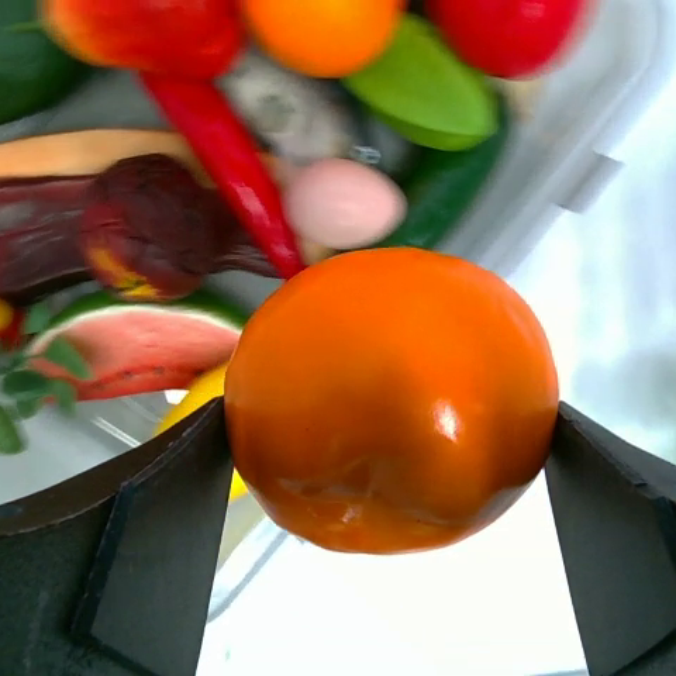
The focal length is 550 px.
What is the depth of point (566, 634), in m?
0.409
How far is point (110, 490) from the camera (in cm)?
8.4
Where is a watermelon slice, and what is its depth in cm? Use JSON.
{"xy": [141, 348], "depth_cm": 29.5}
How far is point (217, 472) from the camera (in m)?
0.125
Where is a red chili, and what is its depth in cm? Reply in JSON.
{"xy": [195, 106], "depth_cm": 26.6}
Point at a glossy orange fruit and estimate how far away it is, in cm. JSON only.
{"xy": [392, 397], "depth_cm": 10.9}
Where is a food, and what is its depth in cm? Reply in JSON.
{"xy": [341, 203], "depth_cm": 27.6}
